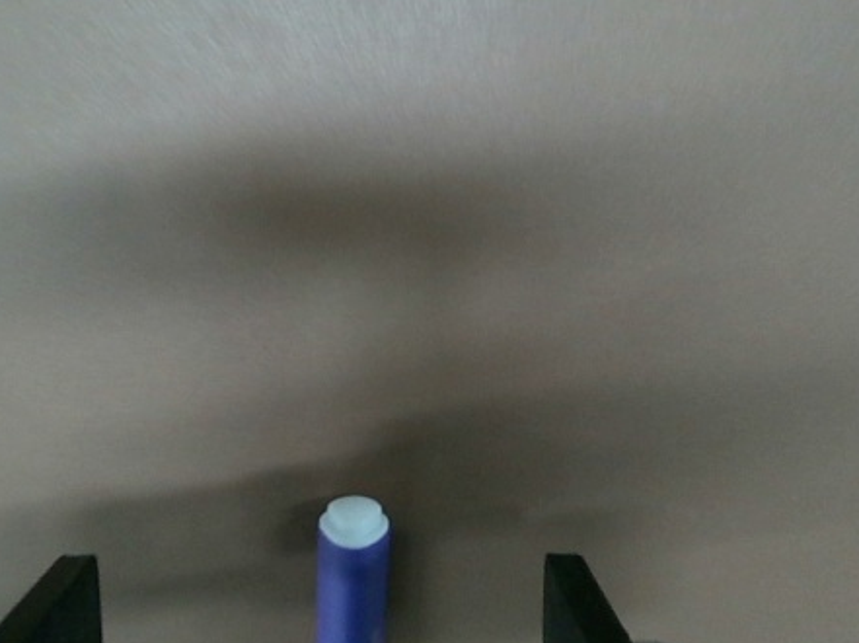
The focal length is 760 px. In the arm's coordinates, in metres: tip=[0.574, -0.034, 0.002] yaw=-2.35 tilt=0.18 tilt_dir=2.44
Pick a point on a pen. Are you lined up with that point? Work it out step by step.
Pen: at (351, 628)
Spot straight below the gripper: (322, 572)
Error right in the image ≈ 0.006 m
Error up in the image ≈ -0.013 m
Image right, in the arm's axes = (cos(yaw), sin(yaw)) = (cos(-2.35), sin(-2.35)) = (-0.703, -0.711)
Image up, in the arm's axes = (-sin(yaw), cos(yaw)) = (0.711, -0.703)
Move = error right * image right + error up * image up = 0.006 * (-0.703, -0.711) + (-0.013) * (0.711, -0.703) = (-0.013, 0.005) m
New position = tip + move = (0.574, -0.034) + (-0.013, 0.005) = (0.561, -0.029) m
Length of the move = sqrt((-0.013)^2 + 0.005^2) = 0.014 m
Lined up (within 0.02 m)? 0.014 < 0.02, so yes
